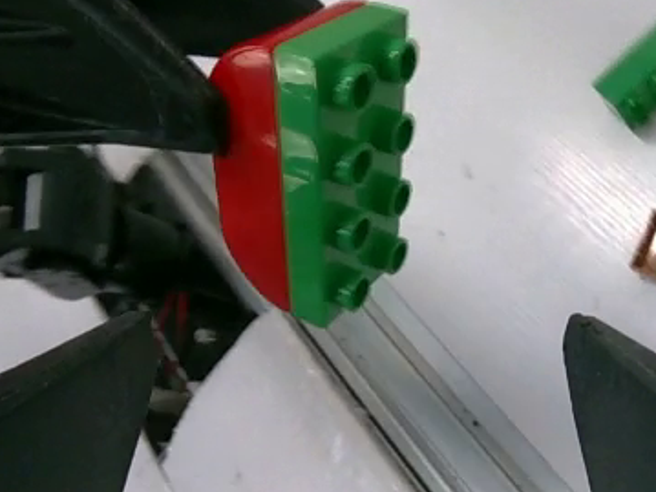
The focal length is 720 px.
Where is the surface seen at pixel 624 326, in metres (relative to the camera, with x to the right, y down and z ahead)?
(0.149, 0.040, 0.350)

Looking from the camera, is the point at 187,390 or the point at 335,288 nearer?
the point at 335,288

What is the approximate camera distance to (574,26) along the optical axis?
0.408m

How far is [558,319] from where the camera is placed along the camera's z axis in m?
0.371

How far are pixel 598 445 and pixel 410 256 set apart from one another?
31.8 cm

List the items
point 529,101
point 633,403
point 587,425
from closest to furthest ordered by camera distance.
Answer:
point 633,403
point 587,425
point 529,101

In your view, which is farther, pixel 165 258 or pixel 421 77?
pixel 165 258

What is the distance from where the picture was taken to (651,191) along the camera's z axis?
0.358 meters

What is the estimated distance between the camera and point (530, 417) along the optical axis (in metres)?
0.366

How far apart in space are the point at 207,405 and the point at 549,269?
257mm

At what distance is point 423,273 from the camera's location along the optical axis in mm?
430

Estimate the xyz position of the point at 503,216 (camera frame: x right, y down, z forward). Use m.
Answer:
(0.101, -0.017, 0.406)

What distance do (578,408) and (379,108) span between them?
7.0cm

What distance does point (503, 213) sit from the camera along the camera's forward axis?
1.335ft

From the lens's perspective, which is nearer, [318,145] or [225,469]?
[318,145]

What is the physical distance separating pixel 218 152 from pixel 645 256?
271 millimetres

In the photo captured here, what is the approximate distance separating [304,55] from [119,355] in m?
0.063

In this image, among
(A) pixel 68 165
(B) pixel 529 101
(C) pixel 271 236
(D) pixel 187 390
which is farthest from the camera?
(D) pixel 187 390

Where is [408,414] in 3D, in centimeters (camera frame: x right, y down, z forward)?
(4.8, 9.9, 42.0)

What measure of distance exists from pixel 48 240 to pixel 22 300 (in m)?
0.279

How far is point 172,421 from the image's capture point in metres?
0.531

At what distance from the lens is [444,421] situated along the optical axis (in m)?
0.404

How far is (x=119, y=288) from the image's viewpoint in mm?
513
